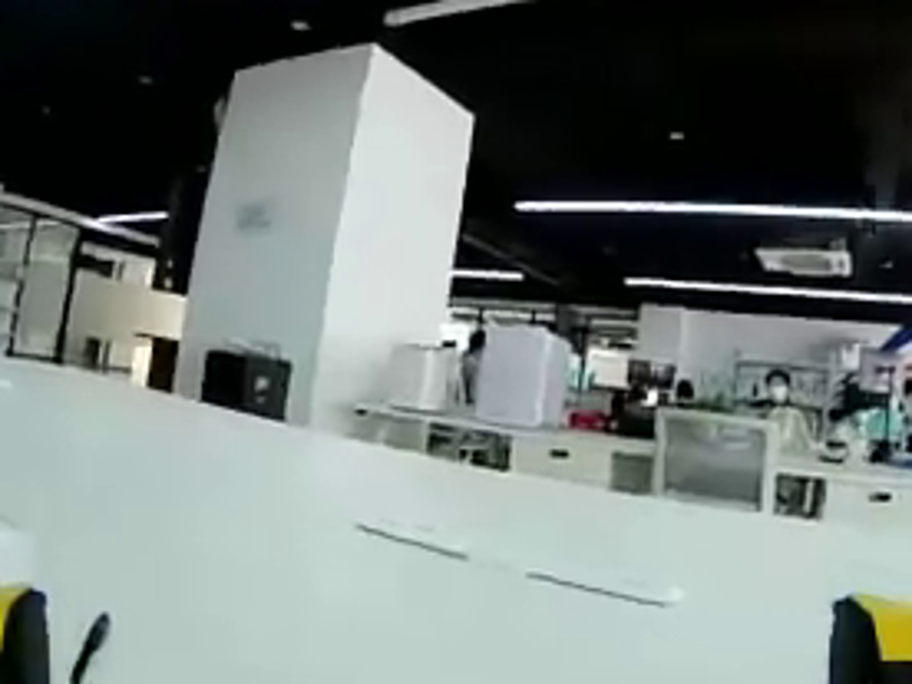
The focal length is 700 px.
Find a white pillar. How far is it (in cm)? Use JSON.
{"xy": [338, 183], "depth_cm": 332.2}
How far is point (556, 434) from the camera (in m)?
2.56
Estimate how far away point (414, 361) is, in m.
3.00
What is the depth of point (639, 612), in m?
0.45
